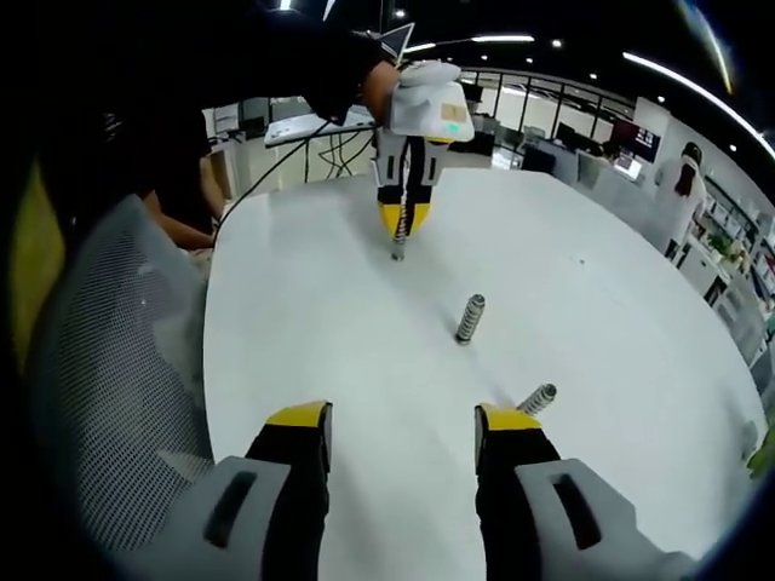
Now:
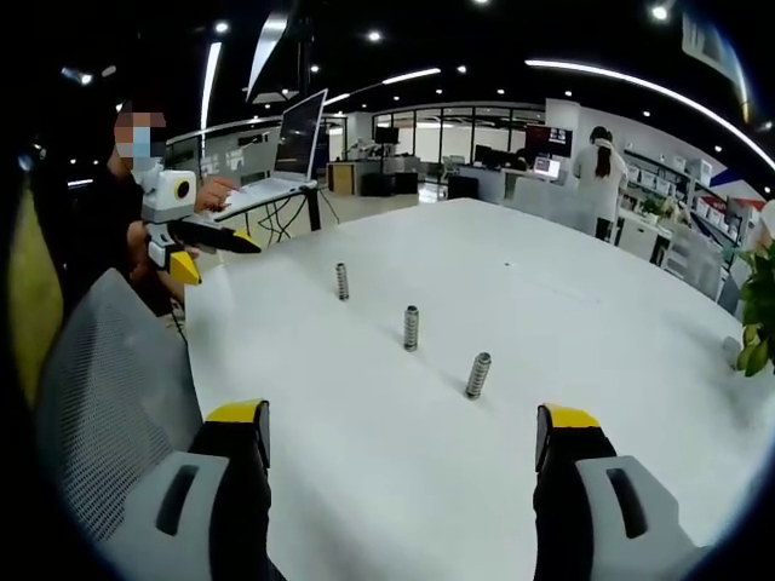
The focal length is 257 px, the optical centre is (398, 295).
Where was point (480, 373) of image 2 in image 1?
[537, 405]
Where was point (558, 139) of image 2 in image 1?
[645, 141]
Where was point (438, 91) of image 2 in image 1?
[529, 60]
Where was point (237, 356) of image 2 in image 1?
[262, 306]
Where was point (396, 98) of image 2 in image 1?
[484, 57]
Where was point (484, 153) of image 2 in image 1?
[567, 133]
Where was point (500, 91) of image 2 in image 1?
[593, 76]
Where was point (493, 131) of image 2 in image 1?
[578, 113]
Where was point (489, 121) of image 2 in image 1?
[576, 103]
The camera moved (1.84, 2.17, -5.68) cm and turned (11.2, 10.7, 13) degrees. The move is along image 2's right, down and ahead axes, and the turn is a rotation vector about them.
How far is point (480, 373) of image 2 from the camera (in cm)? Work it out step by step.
Match in image 1: (537, 405)
Lens distortion: too large to triangulate
Depth: about 22.1 cm
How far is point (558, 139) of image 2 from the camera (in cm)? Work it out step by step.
Match in image 1: (645, 141)
Lens distortion: too large to triangulate
Depth: about 214.2 cm
